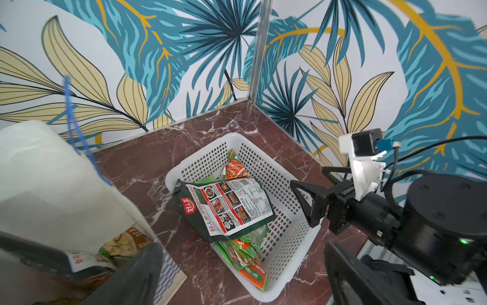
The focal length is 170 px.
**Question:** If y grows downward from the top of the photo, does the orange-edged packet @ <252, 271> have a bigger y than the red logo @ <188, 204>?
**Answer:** yes

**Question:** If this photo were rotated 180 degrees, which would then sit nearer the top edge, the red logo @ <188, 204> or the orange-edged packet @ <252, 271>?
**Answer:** the orange-edged packet

